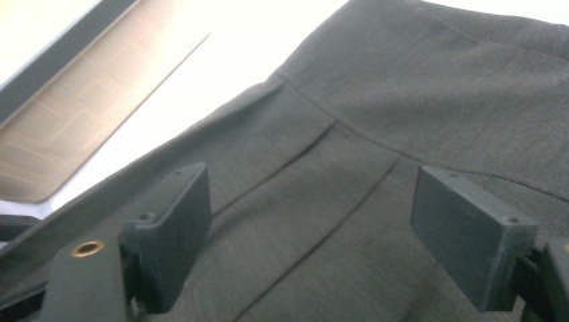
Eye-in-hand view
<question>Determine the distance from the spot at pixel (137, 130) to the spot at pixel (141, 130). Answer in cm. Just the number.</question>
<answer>0.4</answer>
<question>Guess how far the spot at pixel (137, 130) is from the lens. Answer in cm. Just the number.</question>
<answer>26.2</answer>
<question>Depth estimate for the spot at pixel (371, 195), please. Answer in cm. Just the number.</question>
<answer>16.8</answer>
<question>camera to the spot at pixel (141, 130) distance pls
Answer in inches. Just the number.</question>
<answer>10.3</answer>
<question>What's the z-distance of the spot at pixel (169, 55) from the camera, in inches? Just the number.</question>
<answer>10.7</answer>
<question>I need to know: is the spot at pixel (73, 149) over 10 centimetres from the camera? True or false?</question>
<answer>True</answer>
